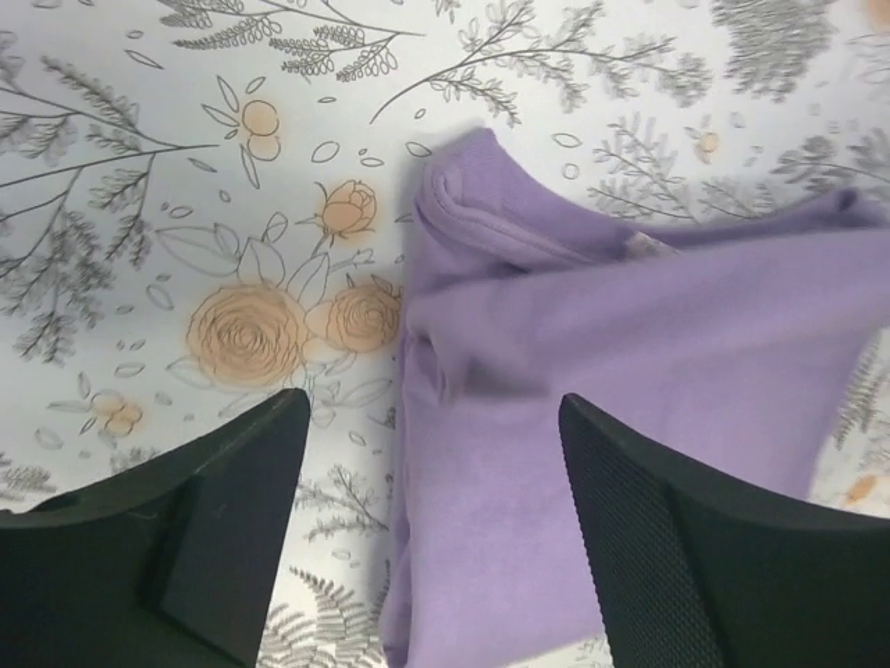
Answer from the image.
Fingertips: closer than 3 inches to the purple cloth @ (718, 347)?
=> no
